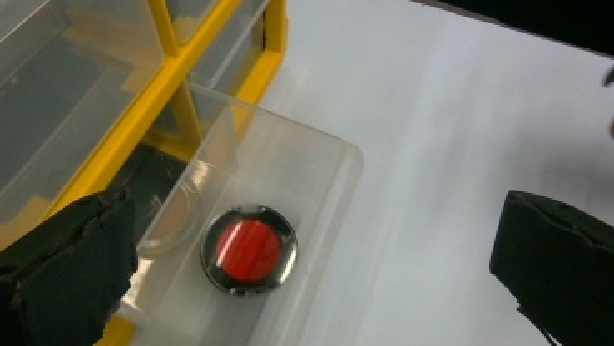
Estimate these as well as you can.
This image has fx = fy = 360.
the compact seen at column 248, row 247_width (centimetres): 6.1
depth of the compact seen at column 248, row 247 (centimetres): 23.2
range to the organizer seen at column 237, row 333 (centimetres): 23.9
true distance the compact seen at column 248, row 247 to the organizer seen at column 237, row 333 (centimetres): 6.0
